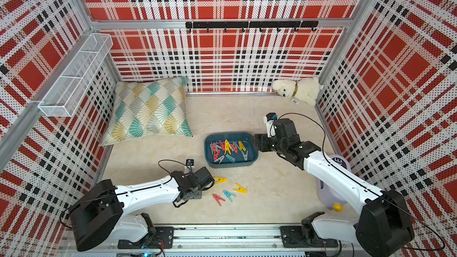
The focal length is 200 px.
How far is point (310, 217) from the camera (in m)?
0.672
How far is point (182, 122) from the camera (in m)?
0.948
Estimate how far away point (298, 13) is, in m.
0.904
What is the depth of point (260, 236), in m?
0.766
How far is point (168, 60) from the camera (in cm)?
110.9
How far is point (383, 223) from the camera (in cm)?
40.4
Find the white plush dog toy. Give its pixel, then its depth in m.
(306, 91), 1.160 m
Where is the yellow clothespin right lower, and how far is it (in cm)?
(241, 189), 86.0 cm
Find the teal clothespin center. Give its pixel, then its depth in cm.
(228, 194), 85.1 cm
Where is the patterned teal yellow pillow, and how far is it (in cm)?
(158, 107), 95.2 cm
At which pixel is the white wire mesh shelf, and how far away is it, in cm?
(63, 98), 70.4 cm
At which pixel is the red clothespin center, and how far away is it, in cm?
(217, 199), 84.5 cm
